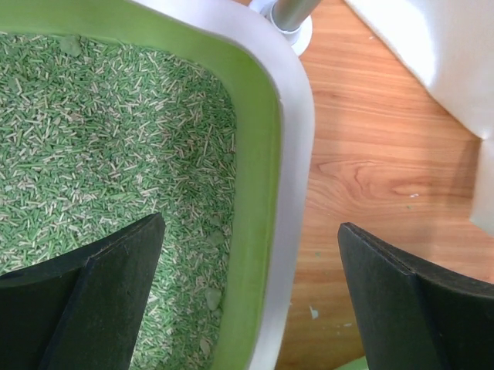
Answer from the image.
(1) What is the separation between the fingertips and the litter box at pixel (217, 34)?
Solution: 85 millimetres
